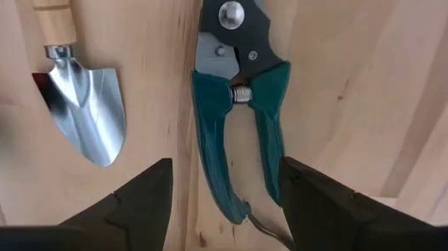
Does the TCP fall short of the green-handled pruning shears near 236,98 after 0.03 metres along its heading? Yes or no?
Yes

How far is the green-handled pruning shears near 236,98 from the tool's pointing line, up or down, in the wrist camera image?
Up by 0.017 metres

How far do the fingertips need to slide left or right to match up with the green-handled pruning shears near 236,98?
Right by 0.007 metres

